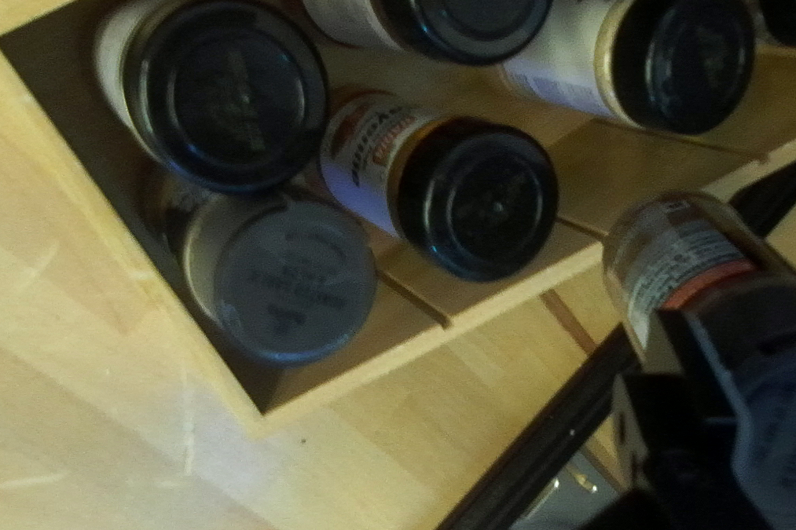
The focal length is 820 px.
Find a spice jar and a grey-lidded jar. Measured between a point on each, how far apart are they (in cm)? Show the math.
Spice jar: pixel (690, 262), depth ≈ 19.0 cm
Grey-lidded jar: pixel (291, 281), depth ≈ 20.2 cm
Difference in the image plane ≈ 9.5 cm
Depth difference = 20.2 − 19.0 = 1.2 cm
Distance = √(difference in the image plane² + depth difference²) = √(9.5² + 1.2²) = 9.6 cm
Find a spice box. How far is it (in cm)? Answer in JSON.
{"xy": [614, 168], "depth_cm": 32.0}
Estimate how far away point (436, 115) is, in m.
0.243
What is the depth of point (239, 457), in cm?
34.9
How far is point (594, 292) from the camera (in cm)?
41.6
